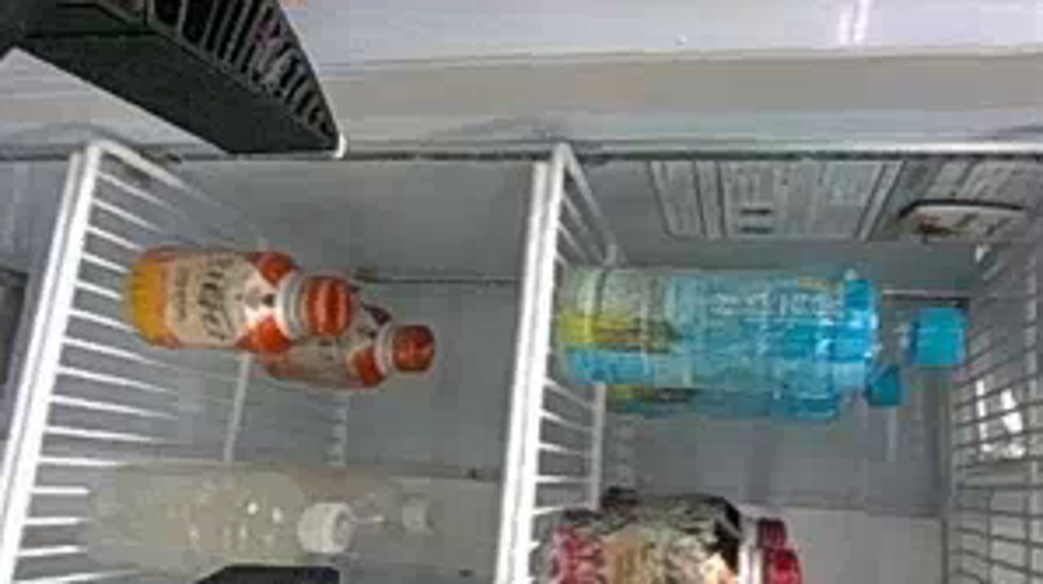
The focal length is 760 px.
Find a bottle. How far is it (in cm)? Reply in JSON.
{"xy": [222, 298], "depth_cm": 45.0}
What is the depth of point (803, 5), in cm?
32.7
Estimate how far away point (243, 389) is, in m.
0.59
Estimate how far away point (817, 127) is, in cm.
38.5
